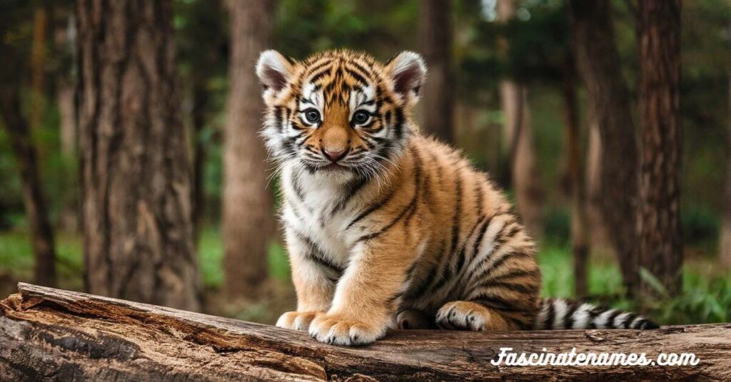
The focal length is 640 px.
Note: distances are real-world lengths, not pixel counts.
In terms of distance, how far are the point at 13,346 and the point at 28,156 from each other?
19.6ft

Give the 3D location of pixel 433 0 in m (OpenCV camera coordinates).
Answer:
(1.02, -2.86, 9.58)

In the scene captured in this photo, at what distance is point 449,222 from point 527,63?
6.82 meters

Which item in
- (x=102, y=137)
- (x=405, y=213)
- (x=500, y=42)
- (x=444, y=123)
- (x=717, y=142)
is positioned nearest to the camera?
(x=405, y=213)

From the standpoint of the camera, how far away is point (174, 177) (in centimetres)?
479

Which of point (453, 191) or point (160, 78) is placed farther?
point (160, 78)

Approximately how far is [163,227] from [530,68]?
6.66m

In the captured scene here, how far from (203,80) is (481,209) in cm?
874

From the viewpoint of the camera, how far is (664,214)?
480 cm

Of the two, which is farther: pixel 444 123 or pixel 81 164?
pixel 444 123

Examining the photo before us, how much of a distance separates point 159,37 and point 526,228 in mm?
2990

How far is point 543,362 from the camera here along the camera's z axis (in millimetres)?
2705

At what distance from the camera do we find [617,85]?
22.0ft

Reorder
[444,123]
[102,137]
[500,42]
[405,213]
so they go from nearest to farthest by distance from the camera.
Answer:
[405,213]
[102,137]
[444,123]
[500,42]

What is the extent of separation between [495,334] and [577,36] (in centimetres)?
477

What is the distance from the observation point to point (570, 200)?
18.6m

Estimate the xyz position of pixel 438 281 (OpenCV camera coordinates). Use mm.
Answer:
(392, 484, 3430)

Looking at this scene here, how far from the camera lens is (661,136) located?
473 centimetres

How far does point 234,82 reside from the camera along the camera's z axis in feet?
29.1

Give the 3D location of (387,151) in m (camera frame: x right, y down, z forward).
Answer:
(0.11, -0.19, 3.14)

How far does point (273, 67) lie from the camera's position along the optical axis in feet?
11.0

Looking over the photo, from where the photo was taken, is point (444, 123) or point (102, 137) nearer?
point (102, 137)

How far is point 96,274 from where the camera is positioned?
15.4ft
